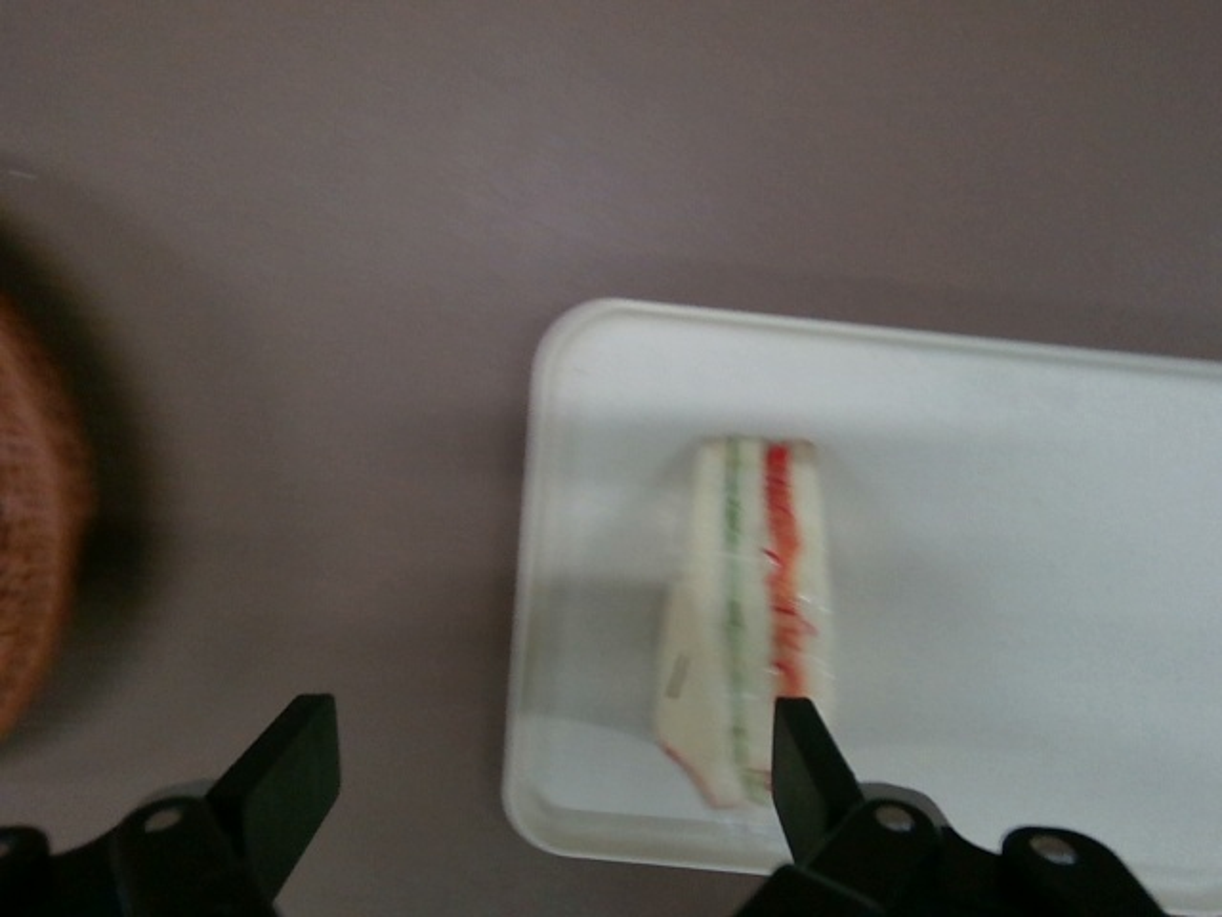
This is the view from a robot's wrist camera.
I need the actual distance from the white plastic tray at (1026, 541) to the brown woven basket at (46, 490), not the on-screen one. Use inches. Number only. 15.8
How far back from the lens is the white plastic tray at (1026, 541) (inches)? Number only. 13.0
